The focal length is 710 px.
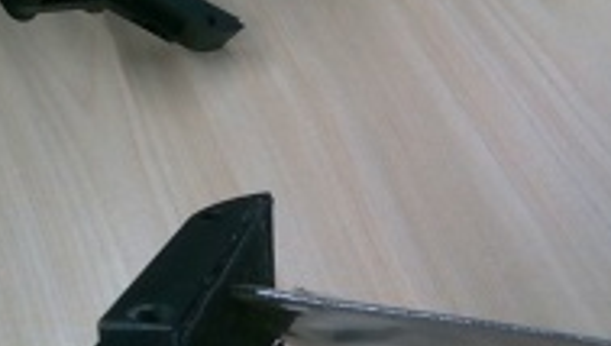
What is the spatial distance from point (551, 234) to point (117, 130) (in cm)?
16.0

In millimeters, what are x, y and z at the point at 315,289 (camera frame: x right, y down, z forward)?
(4, 38, 230)

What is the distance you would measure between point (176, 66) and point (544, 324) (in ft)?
0.544

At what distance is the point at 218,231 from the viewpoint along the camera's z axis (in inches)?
3.57

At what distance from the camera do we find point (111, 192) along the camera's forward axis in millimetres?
262

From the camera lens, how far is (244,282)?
87mm

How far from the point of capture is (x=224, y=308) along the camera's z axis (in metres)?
0.080

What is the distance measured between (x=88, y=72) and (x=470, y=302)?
0.558 feet

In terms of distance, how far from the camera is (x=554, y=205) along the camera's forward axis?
0.731 feet

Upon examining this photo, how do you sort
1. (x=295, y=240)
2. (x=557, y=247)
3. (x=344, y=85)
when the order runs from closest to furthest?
1. (x=557, y=247)
2. (x=295, y=240)
3. (x=344, y=85)

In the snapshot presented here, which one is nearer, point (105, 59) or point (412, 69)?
point (412, 69)

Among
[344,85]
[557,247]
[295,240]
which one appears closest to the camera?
[557,247]

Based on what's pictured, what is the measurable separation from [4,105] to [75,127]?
32 millimetres

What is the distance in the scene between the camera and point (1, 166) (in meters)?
0.275

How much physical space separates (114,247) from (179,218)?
24mm

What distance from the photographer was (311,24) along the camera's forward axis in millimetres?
275

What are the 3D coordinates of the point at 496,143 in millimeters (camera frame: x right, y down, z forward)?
(66, -10, 237)

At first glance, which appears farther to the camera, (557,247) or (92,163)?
(92,163)

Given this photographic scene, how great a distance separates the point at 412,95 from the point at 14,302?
0.153 m

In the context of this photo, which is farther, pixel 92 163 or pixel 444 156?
pixel 92 163

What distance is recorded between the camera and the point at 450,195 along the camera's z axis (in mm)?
233

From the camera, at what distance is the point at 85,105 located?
11.01 inches

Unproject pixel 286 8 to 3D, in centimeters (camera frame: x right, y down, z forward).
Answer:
(-0.6, -6.4, 28.1)
